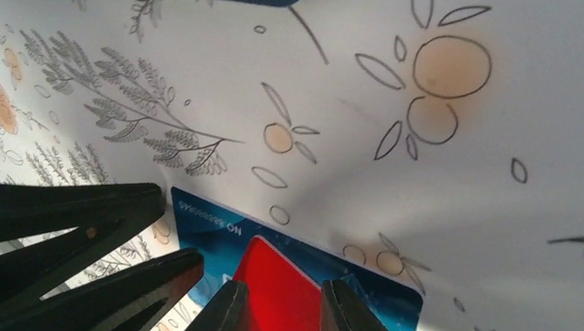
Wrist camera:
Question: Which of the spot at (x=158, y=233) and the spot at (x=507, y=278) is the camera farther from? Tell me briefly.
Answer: The spot at (x=158, y=233), it's more distant.

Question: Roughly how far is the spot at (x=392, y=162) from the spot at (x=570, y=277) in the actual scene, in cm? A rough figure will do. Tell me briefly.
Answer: Roughly 4 cm in a straight line.

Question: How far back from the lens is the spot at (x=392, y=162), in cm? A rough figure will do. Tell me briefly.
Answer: I'd estimate 8 cm.

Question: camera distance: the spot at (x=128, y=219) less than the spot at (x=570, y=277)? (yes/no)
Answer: no

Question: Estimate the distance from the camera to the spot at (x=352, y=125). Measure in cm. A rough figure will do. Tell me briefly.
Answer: Depth: 8 cm.

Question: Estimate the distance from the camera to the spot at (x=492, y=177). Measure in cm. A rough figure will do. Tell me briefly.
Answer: Around 7 cm.

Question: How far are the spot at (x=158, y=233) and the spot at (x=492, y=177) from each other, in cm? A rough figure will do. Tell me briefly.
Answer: Just about 12 cm.

